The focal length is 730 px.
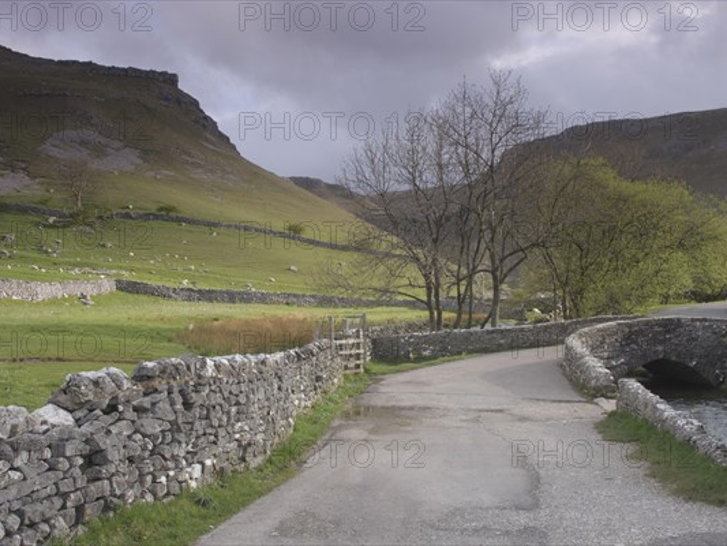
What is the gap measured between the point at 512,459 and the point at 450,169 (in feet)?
89.3

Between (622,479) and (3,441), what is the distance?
9922 millimetres

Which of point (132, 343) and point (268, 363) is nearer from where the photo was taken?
point (268, 363)

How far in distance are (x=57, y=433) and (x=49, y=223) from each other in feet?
255

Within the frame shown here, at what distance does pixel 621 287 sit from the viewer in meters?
44.8

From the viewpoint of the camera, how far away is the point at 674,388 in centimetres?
3423

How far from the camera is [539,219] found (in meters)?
45.0

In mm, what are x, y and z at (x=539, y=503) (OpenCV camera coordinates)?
(2753, 3594, 11319)

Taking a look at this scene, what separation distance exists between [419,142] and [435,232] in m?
5.01

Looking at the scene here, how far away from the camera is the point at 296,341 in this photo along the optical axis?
2907 cm

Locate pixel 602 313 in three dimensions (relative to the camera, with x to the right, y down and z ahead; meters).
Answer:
(15.19, 2.56, 46.00)

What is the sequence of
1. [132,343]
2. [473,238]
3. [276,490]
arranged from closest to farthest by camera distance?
[276,490], [132,343], [473,238]

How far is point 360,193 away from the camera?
3932 centimetres

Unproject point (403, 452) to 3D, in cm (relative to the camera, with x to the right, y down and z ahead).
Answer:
(82, 371, 1501)

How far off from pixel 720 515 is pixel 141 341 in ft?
72.1

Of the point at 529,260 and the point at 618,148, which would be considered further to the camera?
the point at 618,148

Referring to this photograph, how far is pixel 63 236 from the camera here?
7652cm

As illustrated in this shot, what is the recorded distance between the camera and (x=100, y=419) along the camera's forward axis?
922 cm

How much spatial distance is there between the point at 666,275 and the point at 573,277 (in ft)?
18.1

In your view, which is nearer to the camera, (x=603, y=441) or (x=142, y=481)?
(x=142, y=481)

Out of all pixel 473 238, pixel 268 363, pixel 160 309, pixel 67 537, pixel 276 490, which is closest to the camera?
pixel 67 537

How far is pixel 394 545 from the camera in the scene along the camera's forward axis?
9.45 m

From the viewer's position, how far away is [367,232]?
38406 mm
